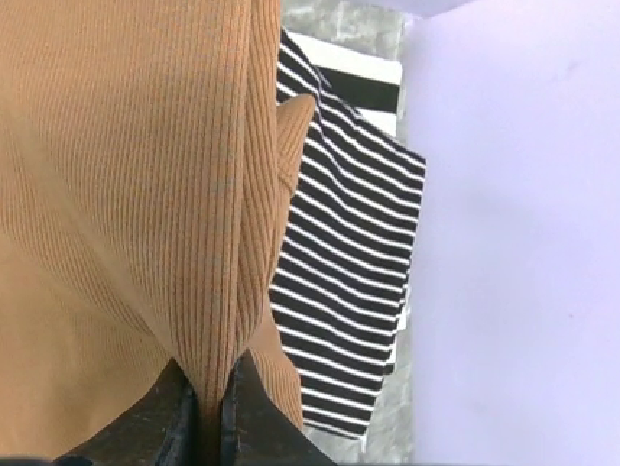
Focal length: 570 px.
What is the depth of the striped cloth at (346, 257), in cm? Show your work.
Real span ≈ 24.2 cm
Opposite edges: (340, 434), (353, 52)
Apparent span = sqrt((353 - 340)^2 + (434 - 52)^2) = 382 px
Distance from the camera = focal length * real span / apparent span = 570 * 24.2 / 382 = 36.1 cm
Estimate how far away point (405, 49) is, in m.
0.45
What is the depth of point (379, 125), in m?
0.38
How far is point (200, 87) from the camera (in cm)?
11.4
